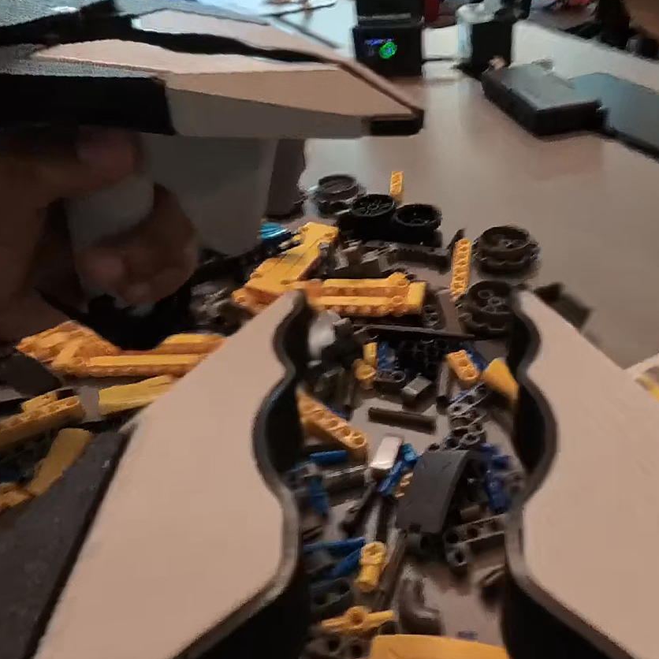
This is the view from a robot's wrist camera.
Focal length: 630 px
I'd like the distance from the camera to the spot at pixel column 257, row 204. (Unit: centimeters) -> 20.0 cm
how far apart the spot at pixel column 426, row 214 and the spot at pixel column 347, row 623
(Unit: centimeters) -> 26.6 cm
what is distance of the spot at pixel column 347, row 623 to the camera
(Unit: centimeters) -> 19.8 cm
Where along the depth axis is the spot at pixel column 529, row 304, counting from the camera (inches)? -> 4.9 in
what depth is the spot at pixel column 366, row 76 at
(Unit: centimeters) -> 18.1 cm
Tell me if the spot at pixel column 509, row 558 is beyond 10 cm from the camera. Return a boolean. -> false
